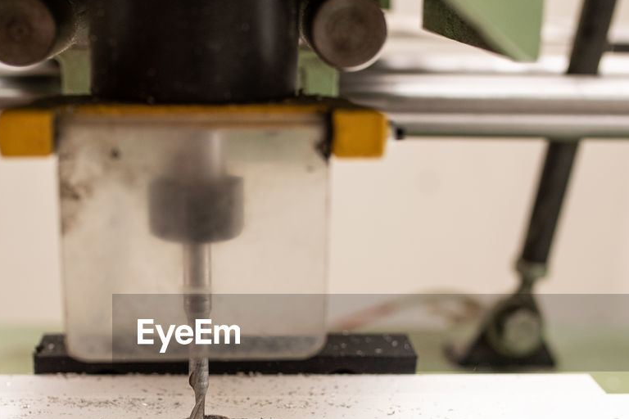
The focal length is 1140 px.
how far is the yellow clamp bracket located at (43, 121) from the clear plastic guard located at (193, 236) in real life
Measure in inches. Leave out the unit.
2.3

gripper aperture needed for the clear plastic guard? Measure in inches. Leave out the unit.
3.4

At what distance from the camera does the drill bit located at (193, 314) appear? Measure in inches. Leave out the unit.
15.0

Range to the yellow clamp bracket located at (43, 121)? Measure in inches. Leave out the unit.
13.7

